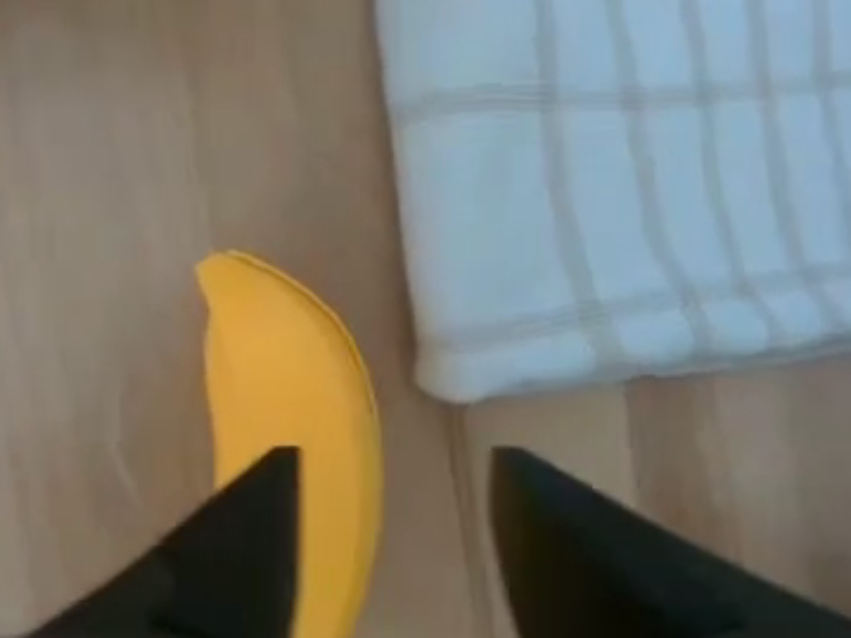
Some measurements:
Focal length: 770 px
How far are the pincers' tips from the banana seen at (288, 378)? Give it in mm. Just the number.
41
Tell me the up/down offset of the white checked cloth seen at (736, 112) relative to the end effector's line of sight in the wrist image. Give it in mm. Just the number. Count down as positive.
-47
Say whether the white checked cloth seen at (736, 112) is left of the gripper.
no
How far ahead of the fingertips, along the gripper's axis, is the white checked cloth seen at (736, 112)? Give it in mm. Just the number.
93
